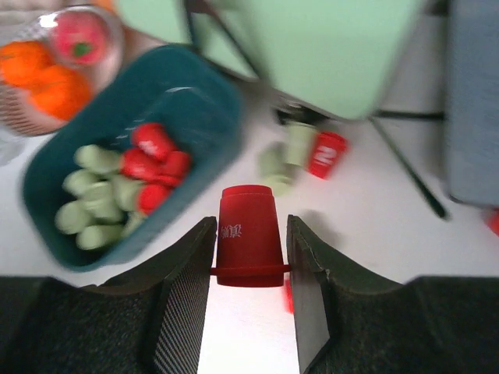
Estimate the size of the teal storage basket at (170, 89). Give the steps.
Physical span ≈ 24.2 cm
Edges: (45, 243), (220, 75)
Apparent span = √((220 - 45)² + (243 - 75)²) = 243 px
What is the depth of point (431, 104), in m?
0.318
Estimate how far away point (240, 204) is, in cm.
14.5
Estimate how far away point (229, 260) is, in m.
0.135
